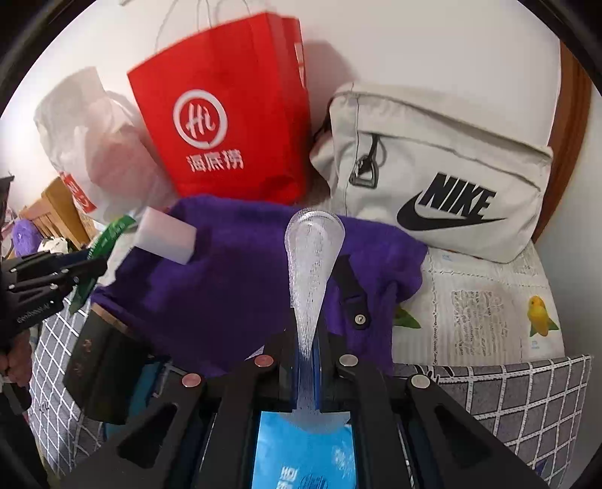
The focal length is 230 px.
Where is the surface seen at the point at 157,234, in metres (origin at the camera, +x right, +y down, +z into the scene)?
(-0.186, -0.028, 0.248)

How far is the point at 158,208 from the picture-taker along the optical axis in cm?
35.4

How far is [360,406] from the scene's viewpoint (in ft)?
0.178

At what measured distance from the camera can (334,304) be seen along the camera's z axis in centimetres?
23.1

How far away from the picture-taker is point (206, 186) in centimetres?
32.7

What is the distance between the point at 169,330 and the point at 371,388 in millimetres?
242

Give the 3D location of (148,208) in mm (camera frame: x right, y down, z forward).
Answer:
(-209, -63, 252)

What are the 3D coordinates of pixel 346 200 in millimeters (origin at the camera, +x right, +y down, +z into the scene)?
(49, -67, 270)

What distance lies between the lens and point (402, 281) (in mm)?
204

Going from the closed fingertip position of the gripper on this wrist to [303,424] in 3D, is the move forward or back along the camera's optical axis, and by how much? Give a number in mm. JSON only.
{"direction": "back", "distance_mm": 39}

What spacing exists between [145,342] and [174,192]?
28.9cm

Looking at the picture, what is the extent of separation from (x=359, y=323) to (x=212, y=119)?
288mm

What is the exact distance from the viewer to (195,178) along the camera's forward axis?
0.319m

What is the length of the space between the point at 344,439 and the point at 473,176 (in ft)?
0.892

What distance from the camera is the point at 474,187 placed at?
0.652 feet

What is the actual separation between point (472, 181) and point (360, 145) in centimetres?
13.5

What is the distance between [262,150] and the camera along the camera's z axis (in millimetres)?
262

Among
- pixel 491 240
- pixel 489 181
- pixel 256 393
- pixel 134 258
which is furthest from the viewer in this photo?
pixel 134 258

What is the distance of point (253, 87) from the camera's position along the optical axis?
0.199m

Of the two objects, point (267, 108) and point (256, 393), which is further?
point (267, 108)

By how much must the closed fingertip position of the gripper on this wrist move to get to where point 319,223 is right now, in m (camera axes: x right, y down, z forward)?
(0.006, -0.054, -0.001)

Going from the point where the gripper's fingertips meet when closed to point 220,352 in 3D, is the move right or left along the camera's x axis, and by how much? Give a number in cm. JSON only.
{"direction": "left", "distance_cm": 8.7}

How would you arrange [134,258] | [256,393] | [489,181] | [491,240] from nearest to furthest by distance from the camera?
[256,393] → [489,181] → [491,240] → [134,258]

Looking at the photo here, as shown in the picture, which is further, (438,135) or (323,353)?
(438,135)

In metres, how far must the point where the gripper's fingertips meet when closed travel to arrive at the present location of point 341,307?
0.106

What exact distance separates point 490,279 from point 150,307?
44.0cm

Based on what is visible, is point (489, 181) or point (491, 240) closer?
point (489, 181)
